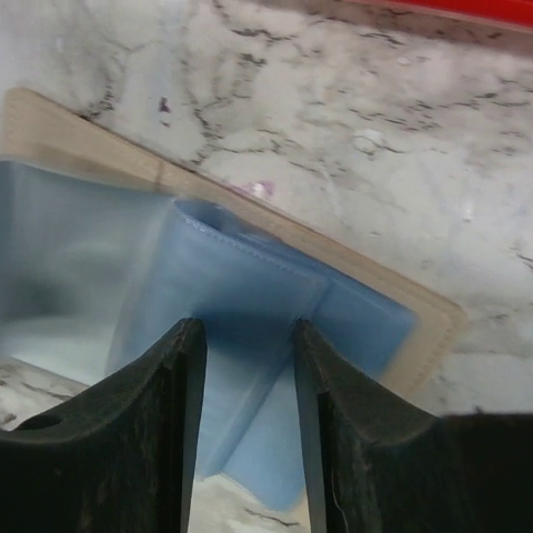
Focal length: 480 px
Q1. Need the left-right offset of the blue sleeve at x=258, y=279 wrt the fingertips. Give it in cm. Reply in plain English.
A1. Around 0.3cm right.

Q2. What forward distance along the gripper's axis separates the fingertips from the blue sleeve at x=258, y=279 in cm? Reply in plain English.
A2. Approx. 0.7cm.

